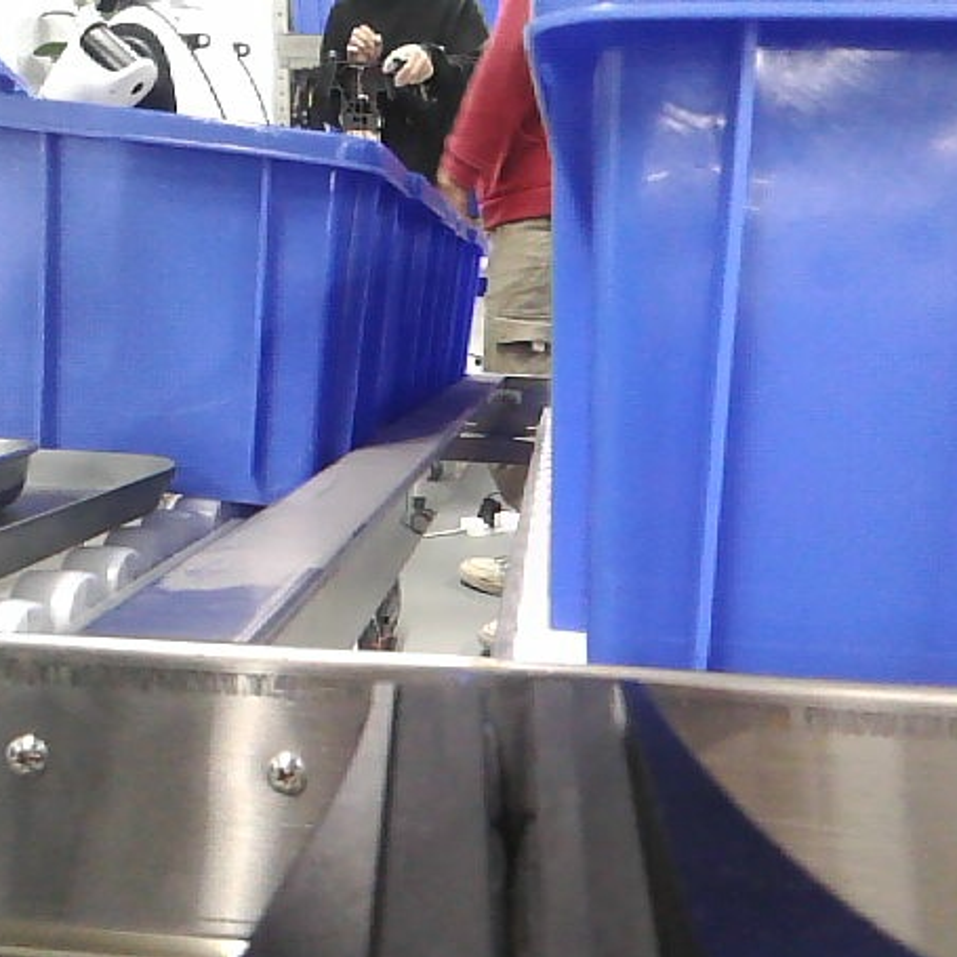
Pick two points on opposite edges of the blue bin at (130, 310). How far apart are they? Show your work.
True size: about 15.5 cm
Endpoints: (114, 449), (155, 113)
Size in the image = sqrt((155 - 114)^2 + (449 - 113)^2) = 338 px
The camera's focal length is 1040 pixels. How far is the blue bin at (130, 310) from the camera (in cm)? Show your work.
Depth = focal length * true size / size in the image = 1040 * 15.5 / 338 = 47.7 cm
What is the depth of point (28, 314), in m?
0.484
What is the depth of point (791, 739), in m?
0.210
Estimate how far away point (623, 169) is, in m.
0.232
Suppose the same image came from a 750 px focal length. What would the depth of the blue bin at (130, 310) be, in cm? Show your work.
Depth = focal length * true size / size in the image = 750 * 15.5 / 338 = 34.4 cm
